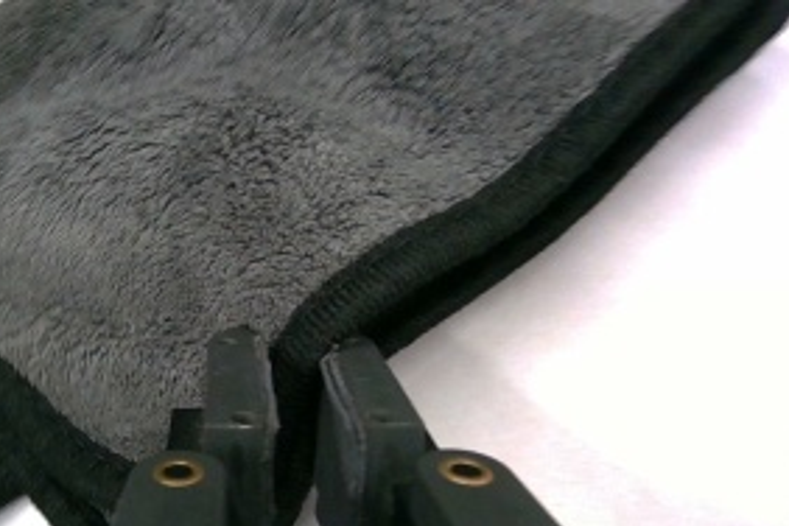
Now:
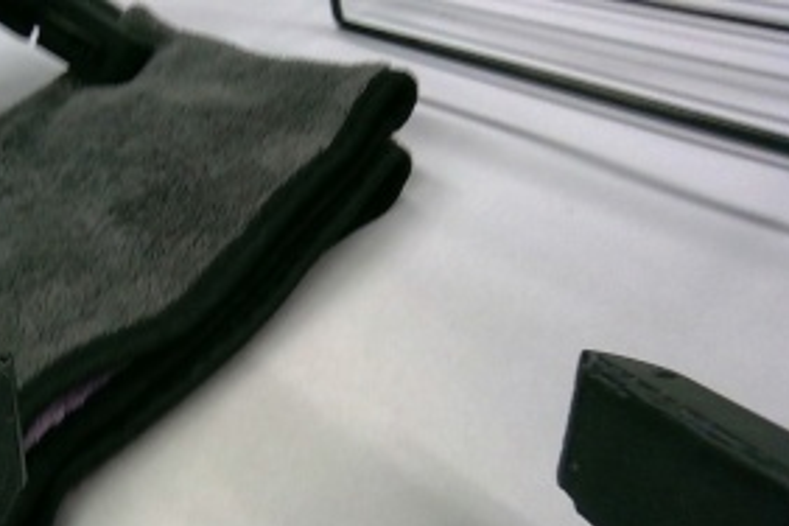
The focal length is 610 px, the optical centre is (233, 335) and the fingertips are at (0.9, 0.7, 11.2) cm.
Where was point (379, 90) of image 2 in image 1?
out of view
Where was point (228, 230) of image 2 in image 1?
[566, 92]
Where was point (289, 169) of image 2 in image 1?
[651, 15]
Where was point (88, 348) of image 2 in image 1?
[393, 240]
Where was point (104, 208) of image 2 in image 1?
[359, 65]
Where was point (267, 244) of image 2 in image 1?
[635, 105]
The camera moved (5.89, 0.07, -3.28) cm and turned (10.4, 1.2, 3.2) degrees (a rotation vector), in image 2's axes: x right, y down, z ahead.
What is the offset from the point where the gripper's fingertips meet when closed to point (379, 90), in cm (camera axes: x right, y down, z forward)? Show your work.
Same point in image 1: out of view, so can't triangulate
Estimated depth ~ 17.1 cm
Right of the camera = (x - centre x) * depth / focal length = (379 - 233) * 17.1 / 610 = 4.1 cm
Down from the camera = (y - centre y) * depth / focal length = (90 - 335) * 17.1 / 610 = -6.9 cm
From the fingertips = (right, down, depth) - fingertips = (4.1, -6.9, 17.1) - (0.9, 0.7, 11.2) = (3.2, -7.6, 5.9) cm
Between the fingers? no
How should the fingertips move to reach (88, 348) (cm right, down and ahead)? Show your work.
Same point in image 1: (393, 240)
Lens distortion: small
With the camera's turn undone = (393, 240) rotated by (-10.4, -1.2, -3.2) degrees = (375, 343)
Disparity in x = 375 - 88 = 287 px
Pixels from centre = 375 - 233 = 142 px
Depth = (focal length * move right - pixels from centre * move ahead) / disparity = (610 * 5.89 - 142 * (-3.28)) / 287 = (3592.9 - (-465.76)) / 287 = 4058.66 / 287 = 14.1 cm
Right of the camera = (x - centre x) * depth / focal length = (88 - 233) * 14.1 / 610 = -3.4 cm
Down from the camera = (y - centre y) * depth / focal length = (348 - 335) * 14.1 / 610 = 0.3 cm
From the fingertips = (right, down, depth) - fingertips = (-3.4, 0.3, 14.1) - (0.9, 0.7, 11.2) = (-4.3, -0.4, 2.9) cm
Between the fingers? no
